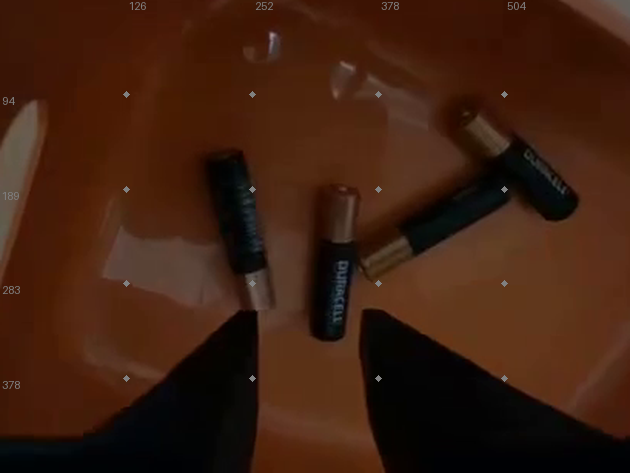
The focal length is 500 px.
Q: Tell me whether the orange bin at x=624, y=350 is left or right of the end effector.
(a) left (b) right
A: (b)
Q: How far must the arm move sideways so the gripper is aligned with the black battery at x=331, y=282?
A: 1.0 centimeters right
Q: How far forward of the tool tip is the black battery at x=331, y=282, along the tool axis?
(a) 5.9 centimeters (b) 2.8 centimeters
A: (b)
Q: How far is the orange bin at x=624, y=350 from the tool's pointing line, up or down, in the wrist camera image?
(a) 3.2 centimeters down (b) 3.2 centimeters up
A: (a)
